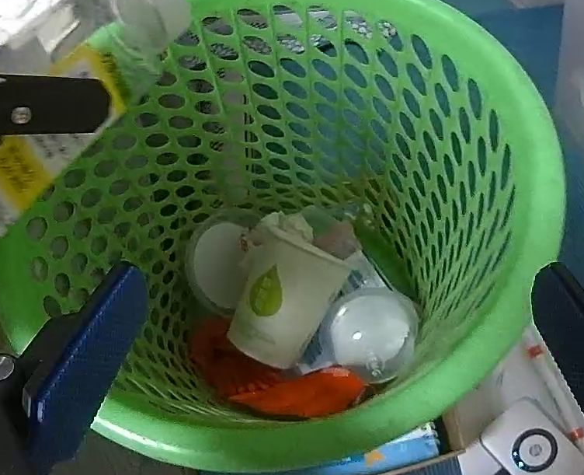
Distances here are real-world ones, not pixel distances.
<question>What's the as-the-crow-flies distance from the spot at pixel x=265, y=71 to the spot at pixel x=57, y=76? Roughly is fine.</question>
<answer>20 cm</answer>
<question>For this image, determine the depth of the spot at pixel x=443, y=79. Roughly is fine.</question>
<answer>25 cm</answer>
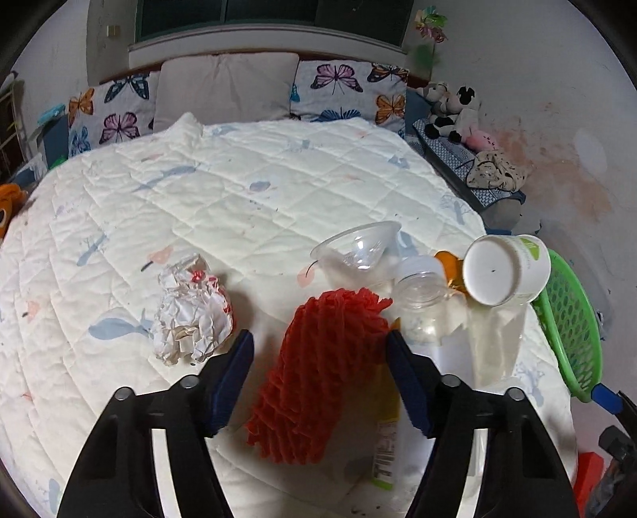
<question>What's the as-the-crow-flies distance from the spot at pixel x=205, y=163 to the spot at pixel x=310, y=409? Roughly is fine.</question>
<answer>30 cm</answer>
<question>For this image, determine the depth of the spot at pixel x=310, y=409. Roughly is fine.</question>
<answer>10 cm</answer>
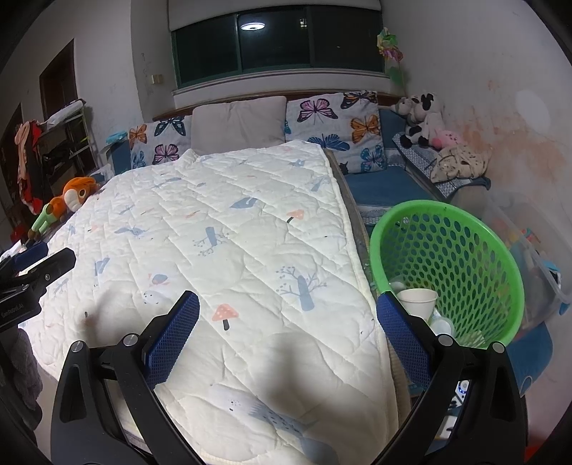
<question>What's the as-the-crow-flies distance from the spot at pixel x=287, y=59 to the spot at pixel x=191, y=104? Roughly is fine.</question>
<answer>102 cm</answer>
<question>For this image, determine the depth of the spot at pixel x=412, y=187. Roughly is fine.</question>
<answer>102 cm</answer>
